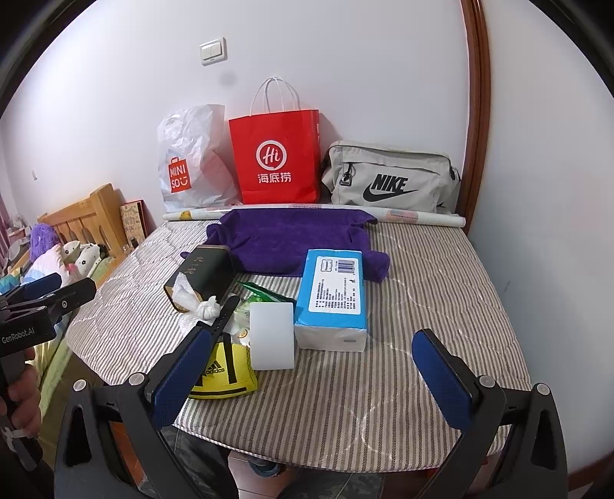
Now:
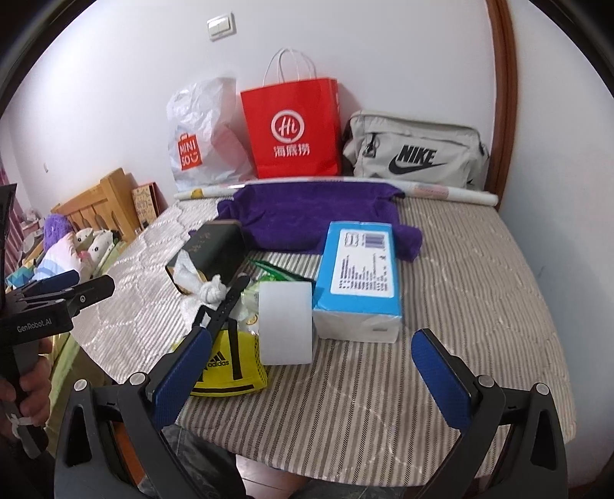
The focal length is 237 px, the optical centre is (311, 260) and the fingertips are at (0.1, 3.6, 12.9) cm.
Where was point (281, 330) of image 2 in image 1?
[269, 341]
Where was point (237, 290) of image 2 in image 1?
[229, 309]
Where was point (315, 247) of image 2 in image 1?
[295, 270]
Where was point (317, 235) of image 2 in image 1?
[297, 260]
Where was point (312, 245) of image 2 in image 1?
[292, 269]
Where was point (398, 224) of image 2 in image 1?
[369, 249]
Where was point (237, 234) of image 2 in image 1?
[226, 258]
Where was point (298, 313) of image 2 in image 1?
[282, 328]
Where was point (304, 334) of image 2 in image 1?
[288, 345]
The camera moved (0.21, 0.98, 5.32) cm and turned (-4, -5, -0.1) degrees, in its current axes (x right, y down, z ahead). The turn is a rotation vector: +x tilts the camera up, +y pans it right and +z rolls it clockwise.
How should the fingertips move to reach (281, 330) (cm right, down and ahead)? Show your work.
Match in image 1: (269, 341)
Lens distortion: too large to triangulate
Depth by eye ≈ 21.7 cm
Right of the camera ≈ -2.8 cm
Down from the camera ≈ 6.6 cm
Offset = (right, down, depth) - fingertips = (-2.8, 6.6, 21.7) - (0.1, 3.6, 12.9) = (-2.9, 3.0, 8.8) cm
Would closing now pinch that exact spot? no
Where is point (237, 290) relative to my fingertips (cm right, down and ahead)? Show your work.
Match in image 1: (229, 309)
Lens distortion: too large to triangulate
Depth by eye ≈ 28.6 cm
Right of the camera ≈ -9.4 cm
Down from the camera ≈ 3.8 cm
Offset = (right, down, depth) - fingertips = (-9.4, 3.8, 28.6) - (0.1, 3.6, 12.9) = (-9.5, 0.2, 15.7) cm
Would closing now pinch that exact spot? no
